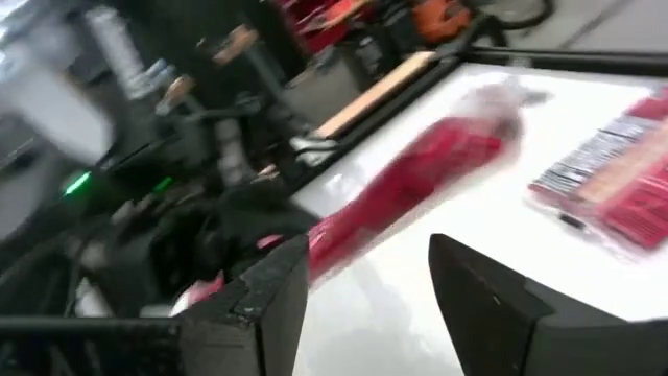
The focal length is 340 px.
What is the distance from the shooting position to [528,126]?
390mm

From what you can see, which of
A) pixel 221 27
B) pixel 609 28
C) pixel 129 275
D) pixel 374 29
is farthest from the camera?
pixel 221 27

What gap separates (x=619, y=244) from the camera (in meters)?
0.247

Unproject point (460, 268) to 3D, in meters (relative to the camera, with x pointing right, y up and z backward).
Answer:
(0.031, -0.019, -0.084)

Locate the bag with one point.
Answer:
[411, 193]

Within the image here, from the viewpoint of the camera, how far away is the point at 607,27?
1891mm

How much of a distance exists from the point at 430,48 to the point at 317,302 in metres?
3.030

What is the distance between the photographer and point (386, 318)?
0.308 meters

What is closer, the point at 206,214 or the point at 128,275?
the point at 128,275

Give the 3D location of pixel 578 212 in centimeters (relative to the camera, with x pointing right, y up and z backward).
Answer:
(19.7, -1.7, -27.1)

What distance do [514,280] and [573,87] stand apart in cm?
43.3

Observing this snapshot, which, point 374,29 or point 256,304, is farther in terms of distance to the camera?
point 374,29

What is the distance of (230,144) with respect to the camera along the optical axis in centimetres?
24.5

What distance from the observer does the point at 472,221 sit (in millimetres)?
336

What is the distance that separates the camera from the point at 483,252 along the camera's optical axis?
30.4cm

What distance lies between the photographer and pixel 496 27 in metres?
0.586

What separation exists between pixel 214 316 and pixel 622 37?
244.7 cm

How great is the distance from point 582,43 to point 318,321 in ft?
7.663
